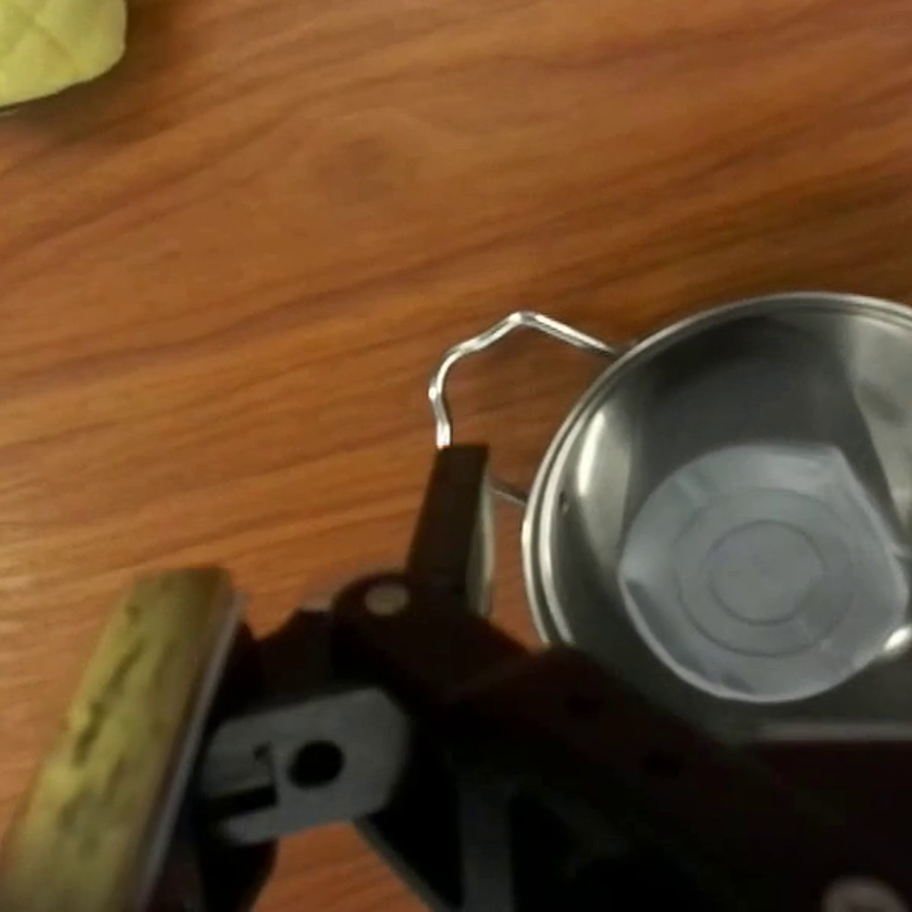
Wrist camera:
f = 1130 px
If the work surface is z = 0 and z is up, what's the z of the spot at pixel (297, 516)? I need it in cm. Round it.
0

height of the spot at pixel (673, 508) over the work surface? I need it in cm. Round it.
7

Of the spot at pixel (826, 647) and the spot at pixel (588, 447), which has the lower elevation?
spot at pixel (588, 447)

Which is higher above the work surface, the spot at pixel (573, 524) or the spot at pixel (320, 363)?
spot at pixel (573, 524)

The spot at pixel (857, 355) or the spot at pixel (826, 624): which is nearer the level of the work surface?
spot at pixel (857, 355)

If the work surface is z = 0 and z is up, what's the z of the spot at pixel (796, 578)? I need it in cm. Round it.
7

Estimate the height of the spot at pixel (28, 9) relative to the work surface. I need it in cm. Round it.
4

